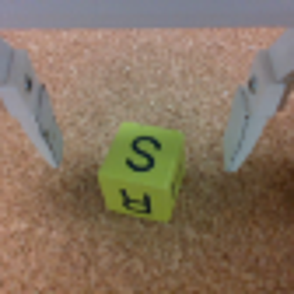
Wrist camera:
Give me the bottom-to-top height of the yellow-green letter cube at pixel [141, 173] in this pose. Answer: 3.5cm
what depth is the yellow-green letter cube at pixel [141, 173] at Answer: 16.8cm
